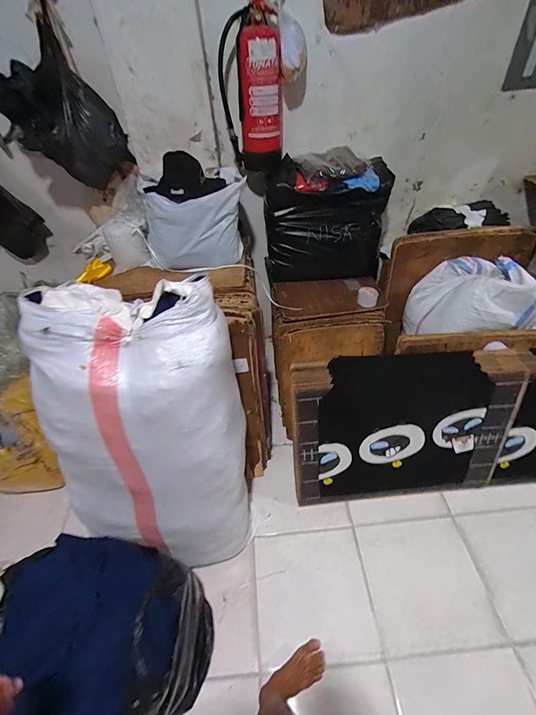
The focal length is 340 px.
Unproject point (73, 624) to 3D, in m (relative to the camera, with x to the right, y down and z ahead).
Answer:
(-0.471, 0.645, 0.826)

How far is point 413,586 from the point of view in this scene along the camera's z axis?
3.945 ft

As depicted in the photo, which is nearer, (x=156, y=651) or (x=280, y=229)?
(x=156, y=651)

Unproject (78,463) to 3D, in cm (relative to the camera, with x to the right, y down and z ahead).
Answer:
(-55.1, 30.6, 99.1)

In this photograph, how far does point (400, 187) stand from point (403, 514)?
4.963 feet

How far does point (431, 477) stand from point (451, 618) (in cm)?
46.6

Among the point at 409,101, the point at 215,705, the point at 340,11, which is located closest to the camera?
the point at 215,705

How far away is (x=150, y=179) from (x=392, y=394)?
49.84 inches

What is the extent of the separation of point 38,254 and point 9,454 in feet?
3.48

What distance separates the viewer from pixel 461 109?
4.852 ft

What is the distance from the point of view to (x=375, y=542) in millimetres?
1332

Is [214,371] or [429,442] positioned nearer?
[214,371]

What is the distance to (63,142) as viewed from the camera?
1.30m

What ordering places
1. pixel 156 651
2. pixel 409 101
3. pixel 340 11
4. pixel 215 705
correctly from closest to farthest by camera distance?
pixel 156 651, pixel 215 705, pixel 340 11, pixel 409 101

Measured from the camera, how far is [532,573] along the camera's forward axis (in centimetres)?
124.7

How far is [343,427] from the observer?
4.166ft

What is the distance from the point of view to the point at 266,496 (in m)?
1.53

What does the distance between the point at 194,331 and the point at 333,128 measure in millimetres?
1192

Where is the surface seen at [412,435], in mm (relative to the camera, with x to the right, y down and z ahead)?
(546, 294, 1285)

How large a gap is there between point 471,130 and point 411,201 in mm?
357

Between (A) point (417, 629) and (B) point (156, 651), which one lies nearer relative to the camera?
(B) point (156, 651)

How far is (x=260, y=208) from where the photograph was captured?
163.2 cm

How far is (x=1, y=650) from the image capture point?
79.5 cm
